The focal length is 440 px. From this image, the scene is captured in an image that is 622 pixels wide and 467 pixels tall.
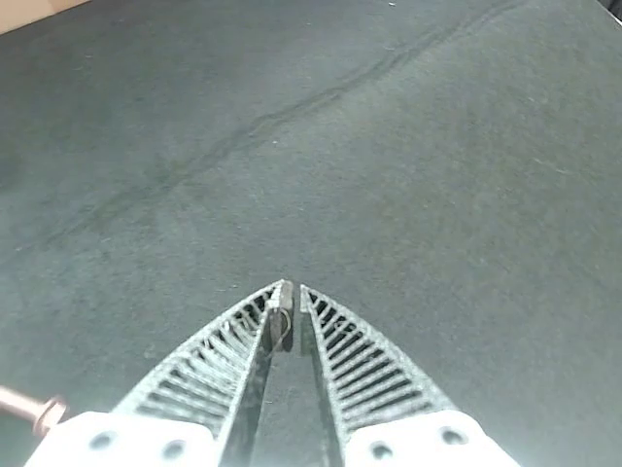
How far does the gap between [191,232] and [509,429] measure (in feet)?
0.721

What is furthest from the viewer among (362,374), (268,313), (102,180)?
(102,180)

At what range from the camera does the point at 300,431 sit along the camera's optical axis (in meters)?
0.239

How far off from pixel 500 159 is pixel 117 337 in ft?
0.931

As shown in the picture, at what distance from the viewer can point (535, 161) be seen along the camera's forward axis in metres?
0.325

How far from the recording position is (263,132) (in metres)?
0.324

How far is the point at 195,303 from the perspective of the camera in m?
0.265

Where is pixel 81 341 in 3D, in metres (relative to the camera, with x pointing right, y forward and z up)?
(-0.128, 0.251, -0.065)

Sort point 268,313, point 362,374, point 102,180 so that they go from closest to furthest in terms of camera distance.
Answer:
point 362,374
point 268,313
point 102,180

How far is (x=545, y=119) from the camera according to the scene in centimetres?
34.3

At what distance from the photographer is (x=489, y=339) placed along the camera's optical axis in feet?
0.875

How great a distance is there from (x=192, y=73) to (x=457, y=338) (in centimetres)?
27.0

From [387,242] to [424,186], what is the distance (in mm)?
53

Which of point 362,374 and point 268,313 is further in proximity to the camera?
point 268,313

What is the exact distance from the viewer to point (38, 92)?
1.041 ft

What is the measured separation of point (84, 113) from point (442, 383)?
299 millimetres

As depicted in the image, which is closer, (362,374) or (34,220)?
(362,374)

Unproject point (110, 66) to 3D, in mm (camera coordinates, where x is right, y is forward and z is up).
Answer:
(-152, 341, 123)

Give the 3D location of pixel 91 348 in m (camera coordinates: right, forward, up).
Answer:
(-0.122, 0.250, -0.069)

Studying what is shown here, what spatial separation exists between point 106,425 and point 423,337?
0.714 ft

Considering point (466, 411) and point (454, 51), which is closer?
point (466, 411)

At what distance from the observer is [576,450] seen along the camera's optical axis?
0.792 feet

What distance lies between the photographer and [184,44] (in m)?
0.358
